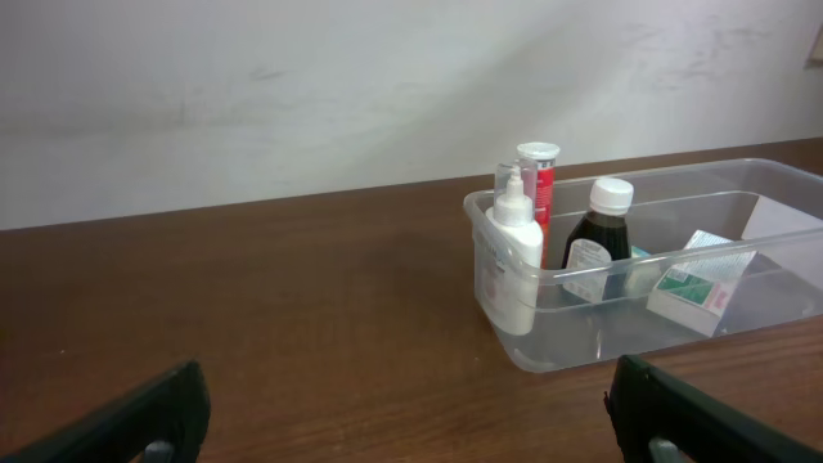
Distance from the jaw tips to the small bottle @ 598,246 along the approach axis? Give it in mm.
225 millimetres
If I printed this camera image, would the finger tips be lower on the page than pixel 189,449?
no
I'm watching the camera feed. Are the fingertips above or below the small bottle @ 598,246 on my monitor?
below
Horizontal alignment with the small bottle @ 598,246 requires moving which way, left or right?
right
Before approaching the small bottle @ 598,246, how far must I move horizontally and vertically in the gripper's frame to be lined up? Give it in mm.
right by 149 millimetres; down by 85 millimetres
